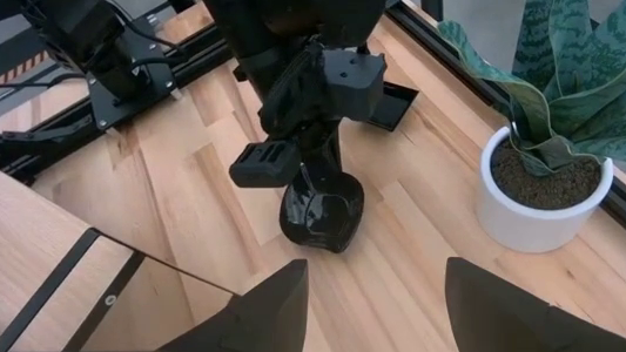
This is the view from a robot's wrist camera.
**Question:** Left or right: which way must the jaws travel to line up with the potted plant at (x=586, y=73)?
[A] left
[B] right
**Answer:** B

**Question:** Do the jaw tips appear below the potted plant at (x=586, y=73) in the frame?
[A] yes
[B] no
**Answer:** A

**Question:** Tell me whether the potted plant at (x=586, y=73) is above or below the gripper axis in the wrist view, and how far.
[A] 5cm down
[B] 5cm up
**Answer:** B

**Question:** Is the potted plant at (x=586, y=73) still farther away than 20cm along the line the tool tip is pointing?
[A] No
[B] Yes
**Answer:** A

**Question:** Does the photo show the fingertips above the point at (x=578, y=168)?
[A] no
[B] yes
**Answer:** A

